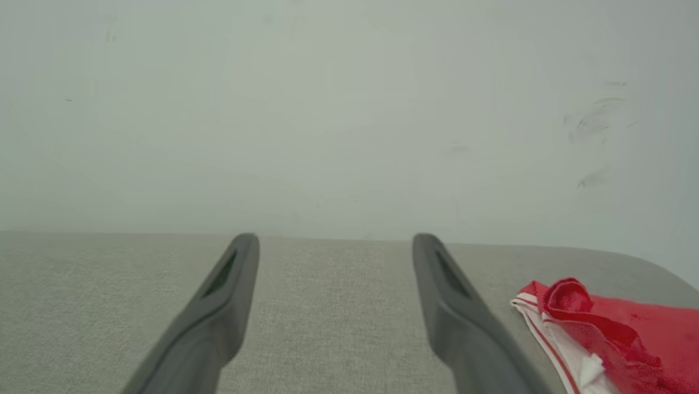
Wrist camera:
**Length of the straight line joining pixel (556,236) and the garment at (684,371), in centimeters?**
44.3 cm.

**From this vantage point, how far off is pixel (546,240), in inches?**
25.7 in.

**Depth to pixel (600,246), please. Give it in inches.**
25.6 in.

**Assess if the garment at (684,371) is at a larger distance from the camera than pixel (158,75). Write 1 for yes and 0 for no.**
0

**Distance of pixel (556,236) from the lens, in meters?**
0.649 m.

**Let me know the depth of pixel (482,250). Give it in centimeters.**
45.5 cm.

